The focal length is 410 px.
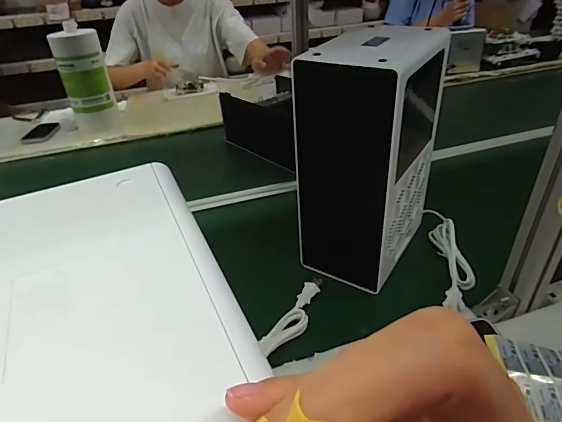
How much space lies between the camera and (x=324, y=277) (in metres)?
0.671

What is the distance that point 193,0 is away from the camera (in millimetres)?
1461

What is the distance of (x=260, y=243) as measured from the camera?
0.743 meters

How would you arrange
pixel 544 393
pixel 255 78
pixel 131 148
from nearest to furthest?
pixel 544 393 → pixel 131 148 → pixel 255 78

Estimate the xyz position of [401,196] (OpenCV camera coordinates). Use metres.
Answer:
(0.174, -0.021, 0.590)

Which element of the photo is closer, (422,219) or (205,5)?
(422,219)

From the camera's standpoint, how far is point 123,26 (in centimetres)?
149.9

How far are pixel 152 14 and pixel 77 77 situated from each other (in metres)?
0.505

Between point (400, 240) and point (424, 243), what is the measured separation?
8.0 cm

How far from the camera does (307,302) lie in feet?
2.021

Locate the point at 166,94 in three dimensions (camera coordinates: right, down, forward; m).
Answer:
(-0.405, -0.413, 1.453)

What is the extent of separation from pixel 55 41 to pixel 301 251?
92.1 centimetres

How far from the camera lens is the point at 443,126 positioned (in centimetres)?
160.5

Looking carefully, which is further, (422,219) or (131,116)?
(131,116)

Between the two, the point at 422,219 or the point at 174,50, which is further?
the point at 174,50

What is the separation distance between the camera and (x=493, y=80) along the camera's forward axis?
1.464 m

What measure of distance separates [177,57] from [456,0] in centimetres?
112.3

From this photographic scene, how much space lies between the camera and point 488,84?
1.496 m

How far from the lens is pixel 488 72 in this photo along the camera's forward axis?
1.454 metres

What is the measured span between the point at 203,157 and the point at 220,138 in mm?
81

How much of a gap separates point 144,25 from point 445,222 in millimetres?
1305

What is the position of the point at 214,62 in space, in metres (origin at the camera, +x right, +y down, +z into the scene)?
(-0.260, -0.579, 1.598)

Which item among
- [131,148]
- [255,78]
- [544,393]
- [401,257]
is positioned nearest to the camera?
[544,393]
